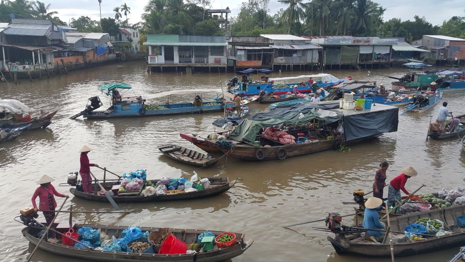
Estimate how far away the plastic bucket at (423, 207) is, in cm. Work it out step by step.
Edge pixels: (416, 206), (431, 206)
Real size ≈ 37.3 cm
Size in pixels = 431 − 416 = 15 px
Focal length ≈ 350 px
Distance = focal length × real size ÷ size in pixels = 350 × 37.3 ÷ 15 = 870.3 cm
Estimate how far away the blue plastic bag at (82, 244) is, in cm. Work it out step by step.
Edge pixels: (74, 244), (92, 247)
Real size ≈ 38.8 cm
Size in pixels = √((92 − 74)² + (247 − 244)²) = 18 px
Distance = focal length × real size ÷ size in pixels = 350 × 38.8 ÷ 18 = 754.4 cm
